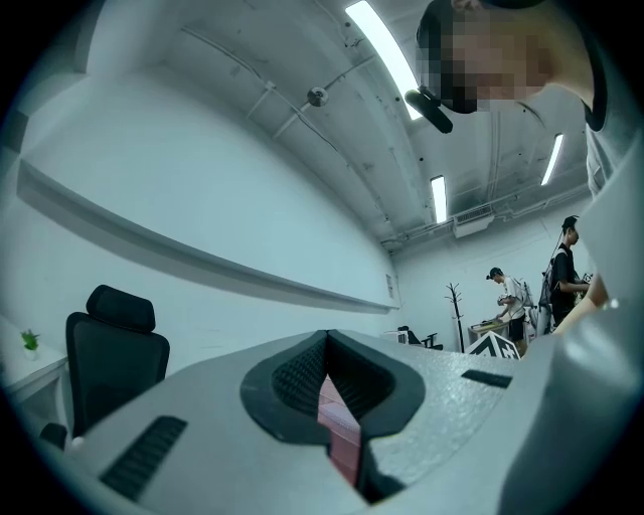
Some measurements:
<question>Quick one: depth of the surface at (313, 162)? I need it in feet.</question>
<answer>6.5</answer>
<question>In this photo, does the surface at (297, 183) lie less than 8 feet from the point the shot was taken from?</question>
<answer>yep</answer>
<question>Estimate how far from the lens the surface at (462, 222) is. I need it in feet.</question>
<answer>9.0</answer>
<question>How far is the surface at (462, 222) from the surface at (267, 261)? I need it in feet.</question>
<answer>13.4</answer>
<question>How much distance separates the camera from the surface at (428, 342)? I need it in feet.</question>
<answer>9.6</answer>
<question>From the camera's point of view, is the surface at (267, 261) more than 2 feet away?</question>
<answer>yep</answer>
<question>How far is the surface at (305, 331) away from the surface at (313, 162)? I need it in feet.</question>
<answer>7.0</answer>
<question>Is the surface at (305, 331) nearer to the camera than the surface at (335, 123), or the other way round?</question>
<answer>surface at (305, 331)</answer>
